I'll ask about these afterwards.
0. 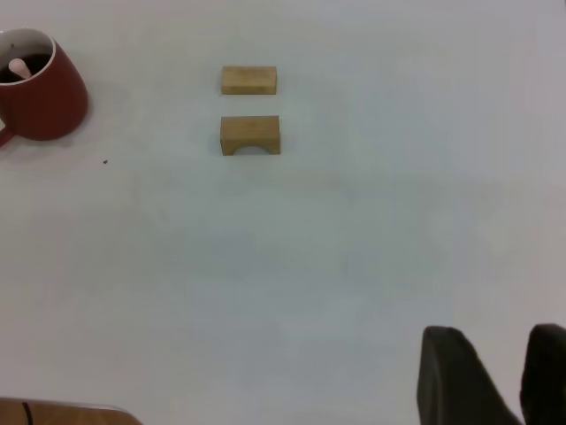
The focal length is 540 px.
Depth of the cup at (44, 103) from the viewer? Around 55.1 cm.
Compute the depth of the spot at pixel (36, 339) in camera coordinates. Close to 49.4 cm.
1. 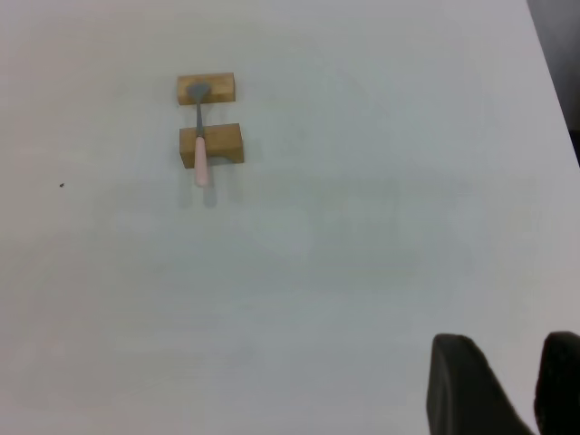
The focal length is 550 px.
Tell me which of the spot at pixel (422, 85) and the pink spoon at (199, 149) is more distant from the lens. The spot at pixel (422, 85) is further away.
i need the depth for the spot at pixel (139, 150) It's 59.5 cm away.
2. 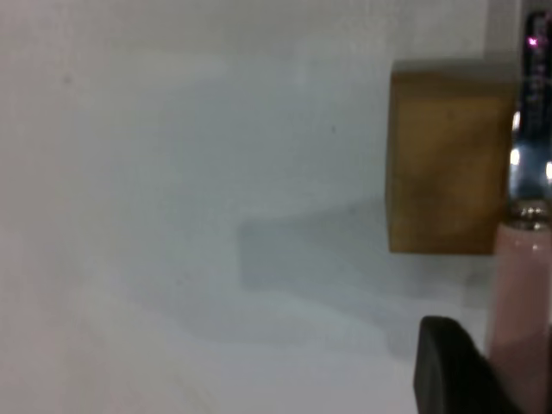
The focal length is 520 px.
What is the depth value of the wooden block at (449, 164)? Looks like 12.1 cm.
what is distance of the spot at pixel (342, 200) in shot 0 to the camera The camera is 56.1 cm from the spot at pixel (342, 200) in shot 0.
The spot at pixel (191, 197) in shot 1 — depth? 56.7 cm or so.
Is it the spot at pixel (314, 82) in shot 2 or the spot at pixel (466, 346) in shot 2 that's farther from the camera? The spot at pixel (314, 82) in shot 2, I'd say.
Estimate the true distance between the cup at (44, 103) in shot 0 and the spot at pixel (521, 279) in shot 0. The distance is about 50.2 cm.
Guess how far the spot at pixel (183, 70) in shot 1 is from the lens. Looks like 64.9 cm.
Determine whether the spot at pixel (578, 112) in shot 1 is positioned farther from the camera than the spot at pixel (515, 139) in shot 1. yes
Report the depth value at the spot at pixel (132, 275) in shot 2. Somewhere near 19.4 cm.
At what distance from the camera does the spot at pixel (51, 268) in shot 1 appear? 53.0 cm, roughly.
